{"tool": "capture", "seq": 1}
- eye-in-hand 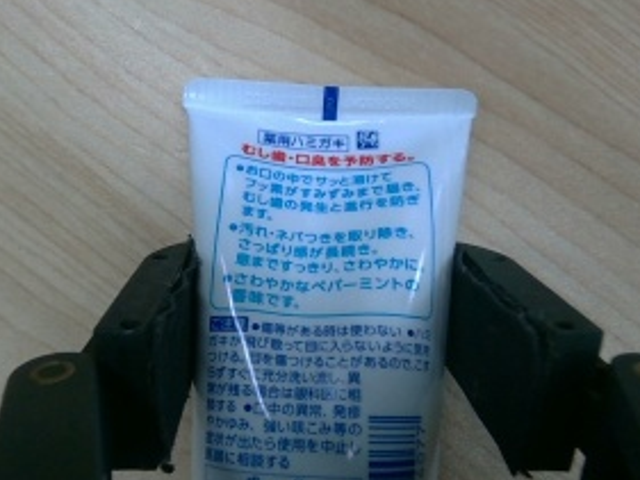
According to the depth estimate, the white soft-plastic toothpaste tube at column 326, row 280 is 8.4 cm from the camera.
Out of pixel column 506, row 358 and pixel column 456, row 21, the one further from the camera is pixel column 456, row 21.
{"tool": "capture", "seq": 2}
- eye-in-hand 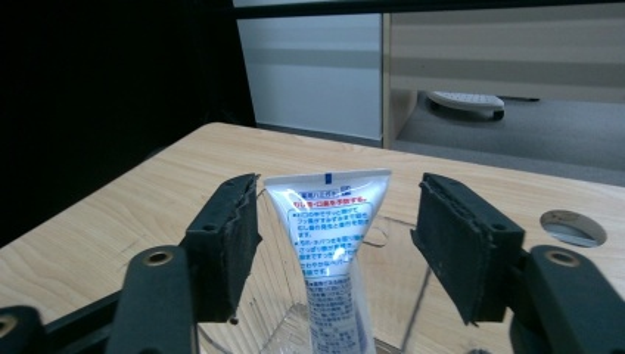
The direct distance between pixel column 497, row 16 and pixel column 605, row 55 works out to 35.1 cm.
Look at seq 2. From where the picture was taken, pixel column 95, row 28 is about 93.6 cm away.
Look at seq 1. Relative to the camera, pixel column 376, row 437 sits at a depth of 8.1 cm.
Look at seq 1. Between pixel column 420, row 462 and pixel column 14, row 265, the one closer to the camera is pixel column 420, row 462.
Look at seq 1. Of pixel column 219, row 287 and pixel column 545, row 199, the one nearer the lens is pixel column 219, row 287.
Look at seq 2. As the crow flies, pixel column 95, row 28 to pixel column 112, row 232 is 85.8 cm.
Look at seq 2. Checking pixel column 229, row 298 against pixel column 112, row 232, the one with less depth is pixel column 229, row 298.
